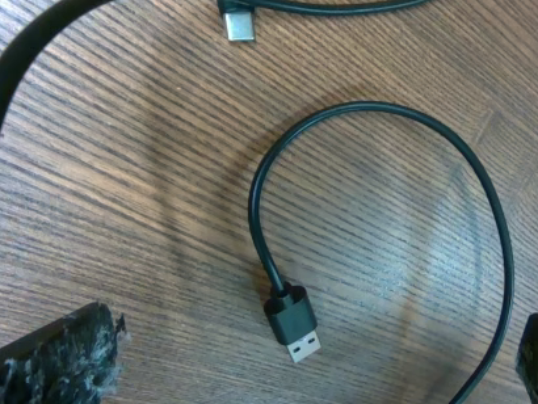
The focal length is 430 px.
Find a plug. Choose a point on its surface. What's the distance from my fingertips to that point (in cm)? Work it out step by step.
Where the fingertips would meet: pixel (319, 330), depth ≈ 9.5 cm
Plug: pixel (289, 310), depth ≈ 14.2 cm
Ahead = object depth - fingertip depth = 14.2 - 9.5 = 4.7 cm
Right of the fingertips ≈ -1.0 cm
Down from the fingertips ≈ 1.0 cm
Straight-line distance = sqrt(ahead^2 + right^2 + down^2) = sqrt(4.7^2 + (-1.0)^2 + 1.0^2) = 4.9 cm
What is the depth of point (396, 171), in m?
0.159
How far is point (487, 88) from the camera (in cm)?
16.9
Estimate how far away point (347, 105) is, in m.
0.142
